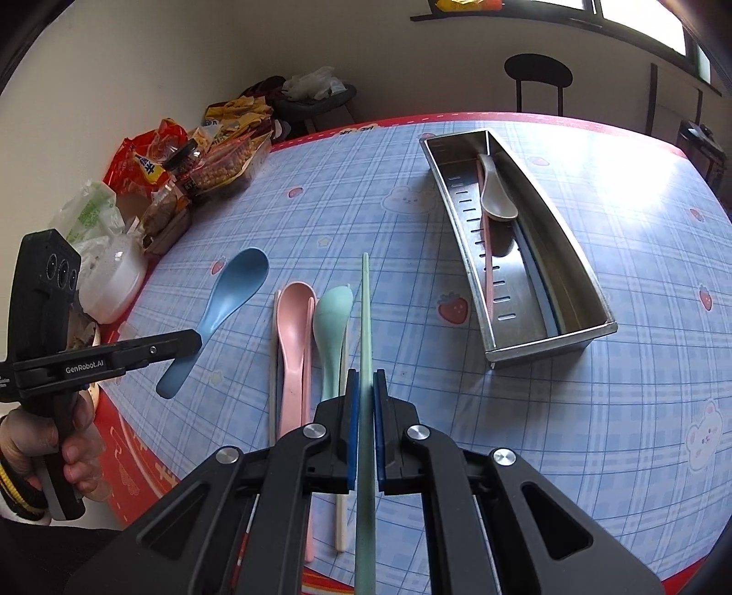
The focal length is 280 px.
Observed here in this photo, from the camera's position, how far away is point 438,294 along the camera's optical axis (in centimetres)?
23.3

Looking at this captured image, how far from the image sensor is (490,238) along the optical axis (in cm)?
24.4

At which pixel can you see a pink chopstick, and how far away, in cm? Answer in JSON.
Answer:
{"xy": [487, 256], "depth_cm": 23.5}

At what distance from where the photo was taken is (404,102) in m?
0.98

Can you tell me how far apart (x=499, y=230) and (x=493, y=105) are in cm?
105.5

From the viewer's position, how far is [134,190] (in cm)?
54.7

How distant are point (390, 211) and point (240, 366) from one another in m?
0.23

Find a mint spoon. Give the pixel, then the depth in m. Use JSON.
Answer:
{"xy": [333, 329], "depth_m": 0.225}

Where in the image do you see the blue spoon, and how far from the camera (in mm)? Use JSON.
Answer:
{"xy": [234, 289], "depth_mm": 203}

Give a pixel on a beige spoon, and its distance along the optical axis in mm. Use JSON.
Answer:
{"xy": [496, 192], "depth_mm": 253}

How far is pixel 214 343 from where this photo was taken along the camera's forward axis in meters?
0.29

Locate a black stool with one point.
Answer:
[537,73]

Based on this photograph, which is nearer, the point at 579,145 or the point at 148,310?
the point at 579,145

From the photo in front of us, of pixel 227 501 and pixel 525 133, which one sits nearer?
pixel 227 501

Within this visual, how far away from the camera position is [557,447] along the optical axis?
0.453ft

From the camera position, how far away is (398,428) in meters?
0.09

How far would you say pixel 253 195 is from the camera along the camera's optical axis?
45.4 cm

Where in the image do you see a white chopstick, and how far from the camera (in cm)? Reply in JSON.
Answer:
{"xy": [341, 517], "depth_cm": 15.6}

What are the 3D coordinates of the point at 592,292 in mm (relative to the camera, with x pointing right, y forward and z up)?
(159, 148, 9)

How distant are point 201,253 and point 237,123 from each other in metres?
0.66

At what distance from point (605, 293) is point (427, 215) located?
19.8 centimetres

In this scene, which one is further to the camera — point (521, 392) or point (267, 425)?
point (267, 425)

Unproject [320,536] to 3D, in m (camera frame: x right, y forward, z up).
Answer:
(-0.032, 0.153, -0.171)
